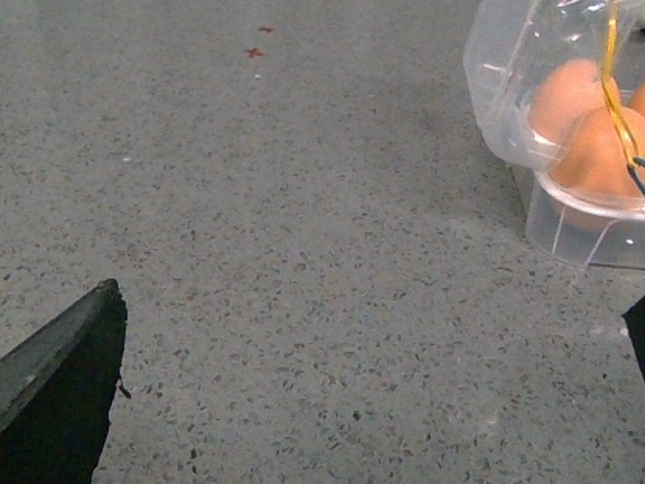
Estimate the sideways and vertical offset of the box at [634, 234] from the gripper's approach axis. 0.117 m to the right, 0.076 m down
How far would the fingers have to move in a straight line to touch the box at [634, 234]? 0.187 m
